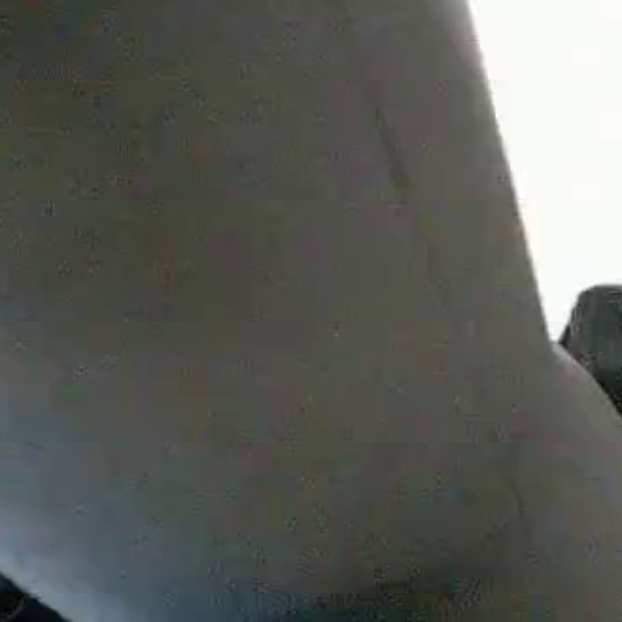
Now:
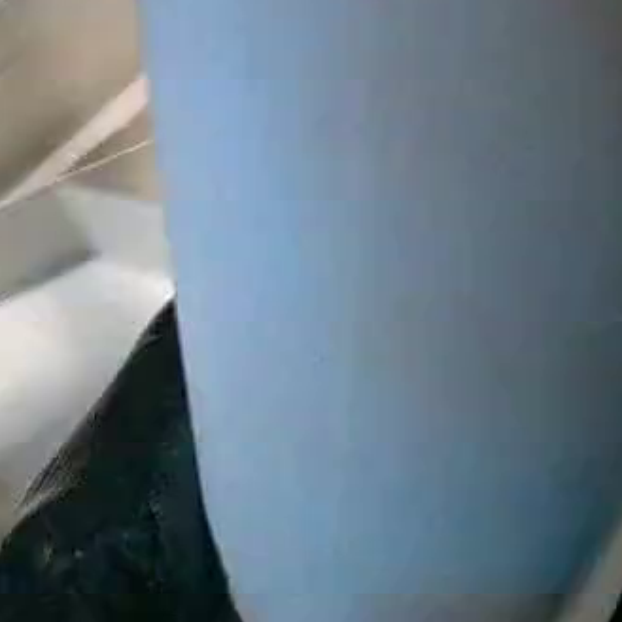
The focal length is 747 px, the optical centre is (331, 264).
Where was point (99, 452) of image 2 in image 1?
on the gripper
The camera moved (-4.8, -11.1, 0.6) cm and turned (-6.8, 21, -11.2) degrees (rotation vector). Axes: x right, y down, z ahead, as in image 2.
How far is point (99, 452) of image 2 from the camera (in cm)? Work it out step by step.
Match in image 1: it moves with the camera, so can't triangulate
Depth by eye ≈ 6.9 cm
